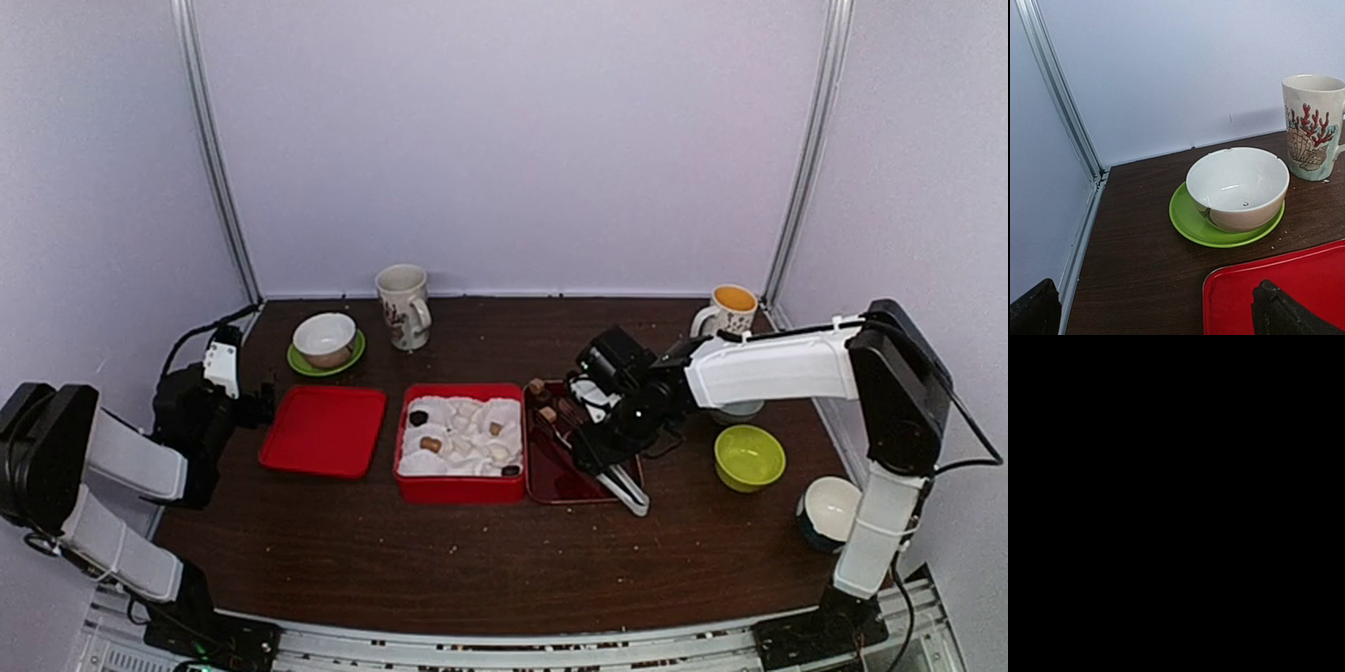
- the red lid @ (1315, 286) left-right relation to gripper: Right
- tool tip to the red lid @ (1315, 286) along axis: 5.4 centimetres
